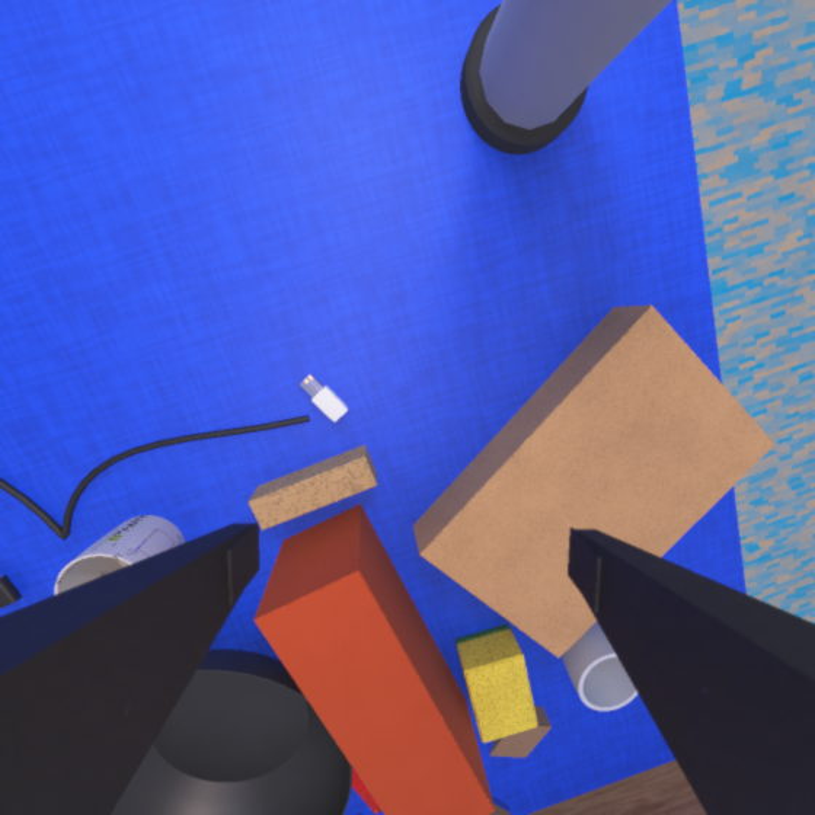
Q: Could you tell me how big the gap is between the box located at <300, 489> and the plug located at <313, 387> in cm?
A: 3.0
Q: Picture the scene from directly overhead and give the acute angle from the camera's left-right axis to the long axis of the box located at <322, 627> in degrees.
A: 65
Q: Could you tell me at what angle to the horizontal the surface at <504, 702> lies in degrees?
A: 0
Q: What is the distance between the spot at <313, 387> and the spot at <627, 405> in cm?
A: 24.5
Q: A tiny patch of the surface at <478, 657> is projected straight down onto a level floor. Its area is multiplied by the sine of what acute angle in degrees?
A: 0
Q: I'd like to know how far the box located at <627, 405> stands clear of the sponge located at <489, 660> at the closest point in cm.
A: 2.1
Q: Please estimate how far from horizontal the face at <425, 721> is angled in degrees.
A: 0
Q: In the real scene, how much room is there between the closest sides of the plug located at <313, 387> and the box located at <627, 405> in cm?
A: 11.4
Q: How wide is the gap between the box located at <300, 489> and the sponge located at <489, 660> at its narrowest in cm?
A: 19.4
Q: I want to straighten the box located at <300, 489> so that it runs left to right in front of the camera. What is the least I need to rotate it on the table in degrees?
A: 20
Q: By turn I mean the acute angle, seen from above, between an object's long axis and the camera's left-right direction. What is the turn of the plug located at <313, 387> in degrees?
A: 48
